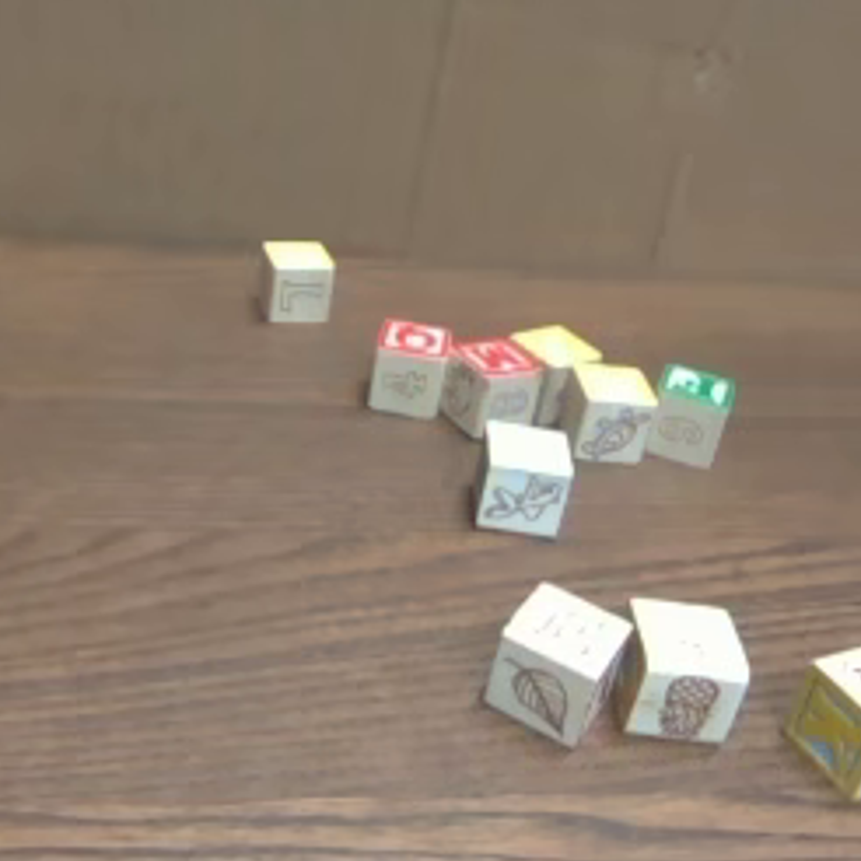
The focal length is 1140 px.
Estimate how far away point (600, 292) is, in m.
0.630
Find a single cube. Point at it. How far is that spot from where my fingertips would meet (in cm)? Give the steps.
Where the fingertips would meet: at (292, 798), depth ≈ 9.5 cm
Single cube: at (530, 477), depth ≈ 41.0 cm
Forward = object depth - fingertip depth = 41.0 - 9.5 = 31.5 cm
Right of the fingertips ≈ 8.2 cm
Down from the fingertips ≈ -0.4 cm
Total distance = √(forward² + right² + down²) = √(31.5² + 8.2² + (-0.4)²) = 32.6 cm
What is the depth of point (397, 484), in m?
0.446
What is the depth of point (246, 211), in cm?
61.9
